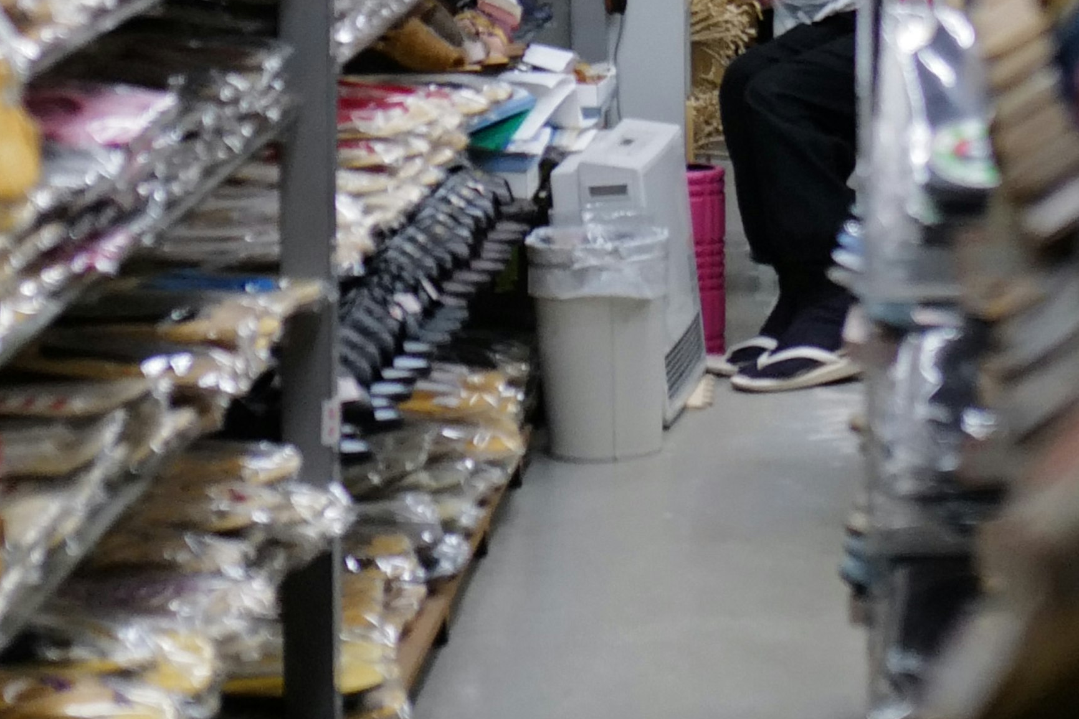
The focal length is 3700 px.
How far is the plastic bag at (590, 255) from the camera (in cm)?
821.1
